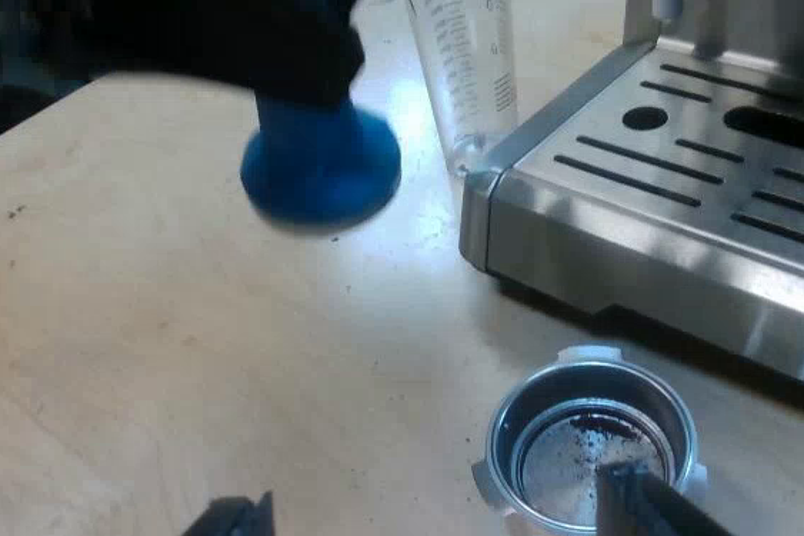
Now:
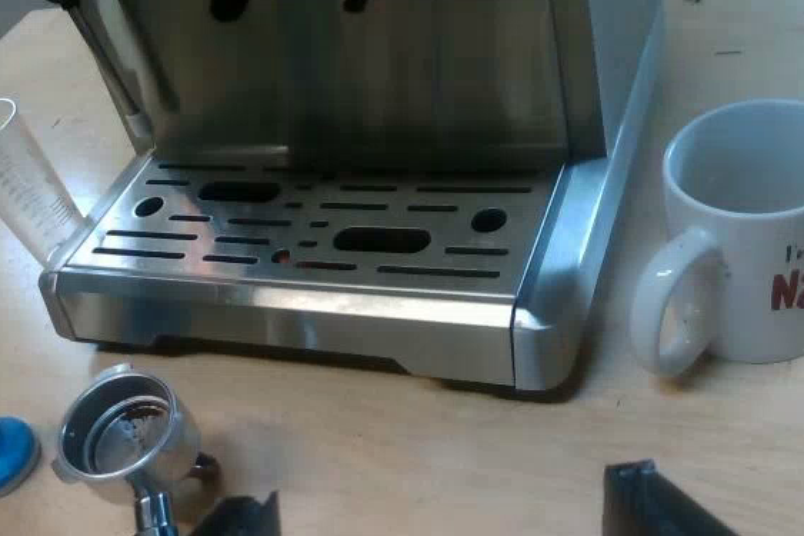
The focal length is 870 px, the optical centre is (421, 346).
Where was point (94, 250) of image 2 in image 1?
[555, 157]
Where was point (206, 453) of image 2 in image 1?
hidden
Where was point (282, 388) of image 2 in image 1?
[782, 448]
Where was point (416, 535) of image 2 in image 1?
out of view
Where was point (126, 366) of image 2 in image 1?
[615, 353]
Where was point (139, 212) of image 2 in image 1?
[628, 122]
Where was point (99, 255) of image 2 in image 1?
[560, 165]
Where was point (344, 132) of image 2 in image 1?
out of view
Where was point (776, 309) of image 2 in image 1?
out of view
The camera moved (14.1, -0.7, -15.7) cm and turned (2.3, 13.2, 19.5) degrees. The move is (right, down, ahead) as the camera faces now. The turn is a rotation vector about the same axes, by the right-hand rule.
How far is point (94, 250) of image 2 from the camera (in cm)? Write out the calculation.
Same point in image 1: (555, 157)
Lens distortion: small
Corrected for the turn = (555, 157) rotated by (-2.3, -13.2, -19.5) degrees = (293, 193)
Disparity in x = 293 - 94 = 199 px
Pixels from centre = 293 - 421 = -128 px
Depth = (focal length * move right - pixels from centre * move ahead) / disparity = (870 * 14.1 - (-128) * (-15.7)) / 199 = (12267 - 2009.6) / 199 = 10257.4 / 199 = 51.5 cm
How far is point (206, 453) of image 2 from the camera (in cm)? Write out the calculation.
Same point in image 1: hidden, so can't triangulate
Estimated depth: about 46.8 cm
